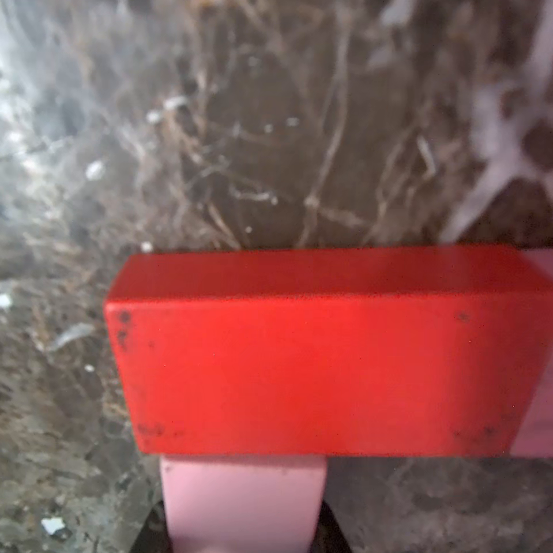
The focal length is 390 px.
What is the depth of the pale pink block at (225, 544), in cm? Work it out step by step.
Real span ≈ 2.7 cm
Edge pixels: (173, 544), (310, 545)
Span in pixels = √((310 - 173)² + (545 - 544)²) = 137 px
Distance = focal length · real span / span in pixels = 390 · 2.7 / 137 = 7.7 cm
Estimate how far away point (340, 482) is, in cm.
9.2
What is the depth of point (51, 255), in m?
0.066
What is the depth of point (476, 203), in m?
0.059
